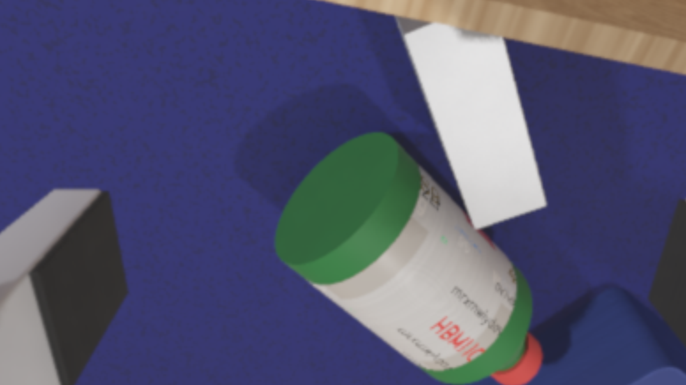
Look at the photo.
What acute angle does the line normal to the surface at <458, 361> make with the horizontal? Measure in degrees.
83 deg

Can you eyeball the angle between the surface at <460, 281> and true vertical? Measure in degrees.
51 deg

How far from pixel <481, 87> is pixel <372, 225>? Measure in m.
0.06 m

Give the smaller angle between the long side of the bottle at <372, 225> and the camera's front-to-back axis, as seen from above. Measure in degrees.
38 deg

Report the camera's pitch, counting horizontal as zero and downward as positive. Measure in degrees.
54 deg

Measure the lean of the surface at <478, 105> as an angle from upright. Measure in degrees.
90 deg

